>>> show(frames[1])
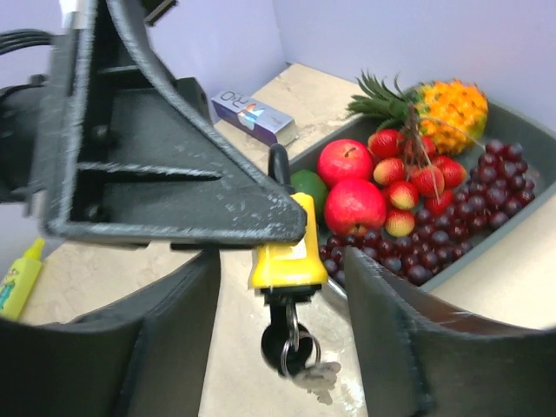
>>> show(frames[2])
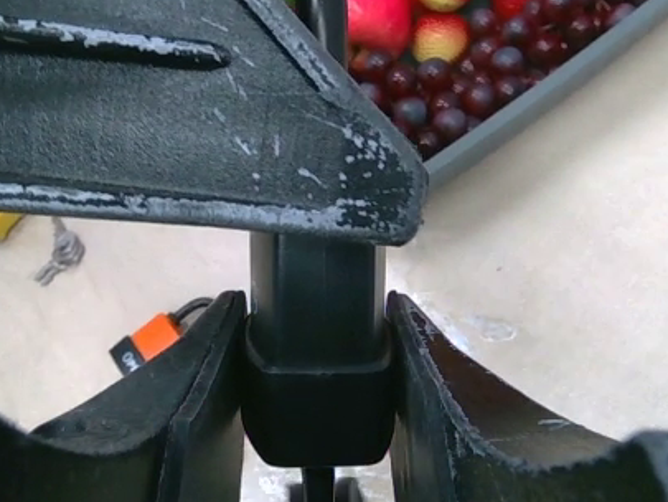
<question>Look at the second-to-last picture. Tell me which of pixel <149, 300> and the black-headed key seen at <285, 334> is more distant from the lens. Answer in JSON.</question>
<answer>{"value": "black-headed key seen at <285, 334>"}</answer>
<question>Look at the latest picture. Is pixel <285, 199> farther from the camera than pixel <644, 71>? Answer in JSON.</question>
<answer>{"value": false}</answer>
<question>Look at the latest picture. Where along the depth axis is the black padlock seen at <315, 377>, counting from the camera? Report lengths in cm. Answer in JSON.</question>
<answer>{"value_cm": 10.0}</answer>
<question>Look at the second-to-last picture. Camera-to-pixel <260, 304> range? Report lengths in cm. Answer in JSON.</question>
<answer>{"value_cm": 44.2}</answer>
